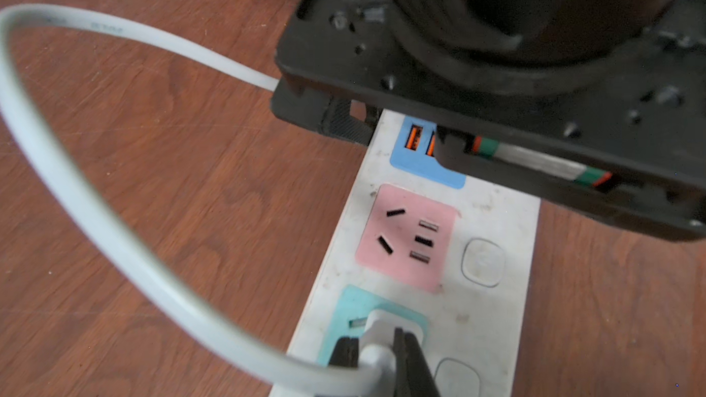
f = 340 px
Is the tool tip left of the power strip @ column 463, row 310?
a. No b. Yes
b
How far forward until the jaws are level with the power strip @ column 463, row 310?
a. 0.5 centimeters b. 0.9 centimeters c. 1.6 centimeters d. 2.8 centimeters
d
